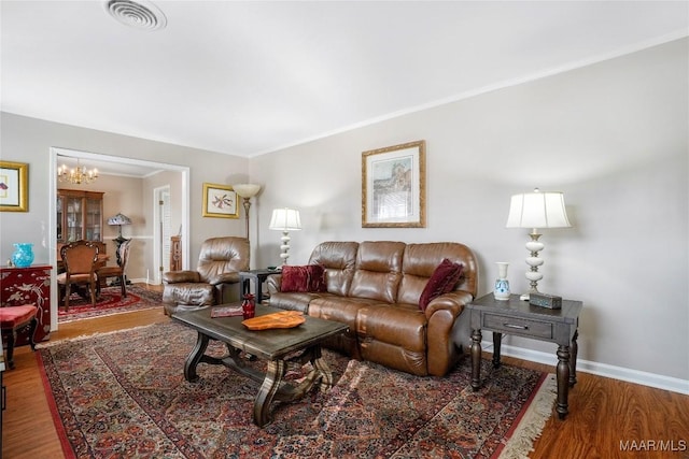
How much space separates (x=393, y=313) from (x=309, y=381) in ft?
2.52

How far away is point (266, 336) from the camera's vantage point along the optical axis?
1.91 metres

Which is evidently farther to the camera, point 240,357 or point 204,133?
point 204,133

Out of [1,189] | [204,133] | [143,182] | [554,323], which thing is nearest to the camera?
[554,323]

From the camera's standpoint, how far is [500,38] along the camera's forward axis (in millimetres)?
2234

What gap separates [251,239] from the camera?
534cm

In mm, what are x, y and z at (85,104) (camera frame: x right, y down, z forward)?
(-2590, -1249, 3297)

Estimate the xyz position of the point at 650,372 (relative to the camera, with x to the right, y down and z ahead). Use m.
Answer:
(2.11, 0.99, 2.27)

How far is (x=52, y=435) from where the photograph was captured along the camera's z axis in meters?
1.71

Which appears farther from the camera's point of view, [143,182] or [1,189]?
[143,182]

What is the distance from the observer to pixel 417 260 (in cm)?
304

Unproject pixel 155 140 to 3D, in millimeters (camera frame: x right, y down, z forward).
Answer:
(-2524, -1194, 4402)

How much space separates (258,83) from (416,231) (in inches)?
80.9

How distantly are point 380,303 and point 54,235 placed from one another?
3.57m

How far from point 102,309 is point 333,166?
12.1 feet

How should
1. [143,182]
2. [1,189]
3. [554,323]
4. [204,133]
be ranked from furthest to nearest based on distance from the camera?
[143,182]
[204,133]
[1,189]
[554,323]

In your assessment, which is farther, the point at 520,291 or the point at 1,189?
the point at 1,189

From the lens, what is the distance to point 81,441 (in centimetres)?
166

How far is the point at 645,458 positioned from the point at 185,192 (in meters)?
5.13

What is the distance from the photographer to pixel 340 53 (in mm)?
2402

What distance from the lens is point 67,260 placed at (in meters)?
4.48

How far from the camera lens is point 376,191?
3.73 meters

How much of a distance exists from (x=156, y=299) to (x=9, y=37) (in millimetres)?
3865
